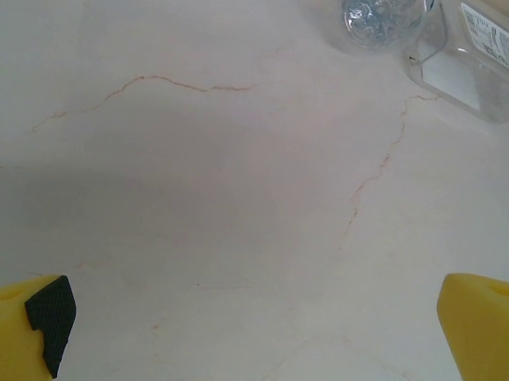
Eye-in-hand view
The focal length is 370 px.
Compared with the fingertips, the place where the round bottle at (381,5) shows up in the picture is higher.
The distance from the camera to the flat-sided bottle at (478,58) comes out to 12.1 inches.
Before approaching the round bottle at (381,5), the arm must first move 3.8 inches to the right and 2.2 inches up.
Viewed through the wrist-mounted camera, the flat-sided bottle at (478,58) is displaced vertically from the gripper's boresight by 0.5 inches up.
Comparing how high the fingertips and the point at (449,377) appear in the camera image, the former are higher.
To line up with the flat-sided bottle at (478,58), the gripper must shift right.
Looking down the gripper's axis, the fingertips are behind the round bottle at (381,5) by 9.0 inches.
